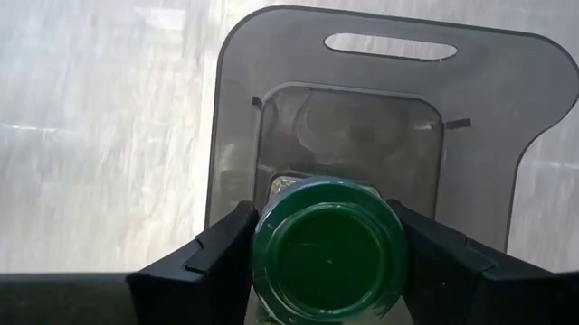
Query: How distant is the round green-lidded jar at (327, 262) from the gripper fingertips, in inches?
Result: Approx. 1.3 inches.
